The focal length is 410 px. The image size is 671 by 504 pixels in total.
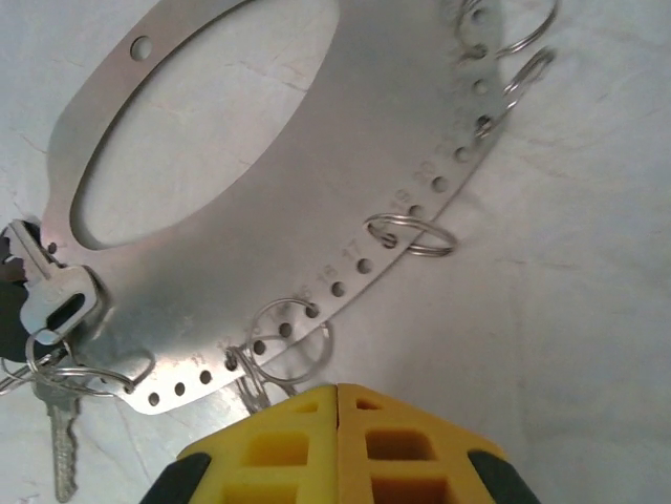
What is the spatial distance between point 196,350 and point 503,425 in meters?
0.09

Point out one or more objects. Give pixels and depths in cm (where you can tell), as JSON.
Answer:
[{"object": "keyring", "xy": [392, 219]}, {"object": "keys", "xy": [58, 305], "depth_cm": 13.1}]

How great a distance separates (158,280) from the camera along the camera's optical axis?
133 millimetres

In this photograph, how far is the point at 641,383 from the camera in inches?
3.67

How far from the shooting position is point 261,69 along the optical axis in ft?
0.42

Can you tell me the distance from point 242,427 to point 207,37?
4.84 inches

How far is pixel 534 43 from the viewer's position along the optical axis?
106 mm

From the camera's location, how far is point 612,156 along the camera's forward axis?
3.88 inches

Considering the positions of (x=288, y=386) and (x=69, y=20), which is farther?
(x=69, y=20)

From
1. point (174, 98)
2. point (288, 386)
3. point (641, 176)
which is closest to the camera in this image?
point (641, 176)

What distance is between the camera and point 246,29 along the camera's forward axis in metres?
0.13

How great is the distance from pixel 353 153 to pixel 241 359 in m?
0.07

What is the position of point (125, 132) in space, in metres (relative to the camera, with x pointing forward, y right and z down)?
(0.142, -0.071, -0.042)

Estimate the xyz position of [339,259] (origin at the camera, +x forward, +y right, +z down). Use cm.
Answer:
(11.6, 0.2, 0.2)

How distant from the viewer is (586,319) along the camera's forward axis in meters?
0.10

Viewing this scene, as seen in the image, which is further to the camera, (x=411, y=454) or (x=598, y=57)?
(x=598, y=57)

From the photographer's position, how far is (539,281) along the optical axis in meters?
0.10

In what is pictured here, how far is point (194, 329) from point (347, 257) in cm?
5.3
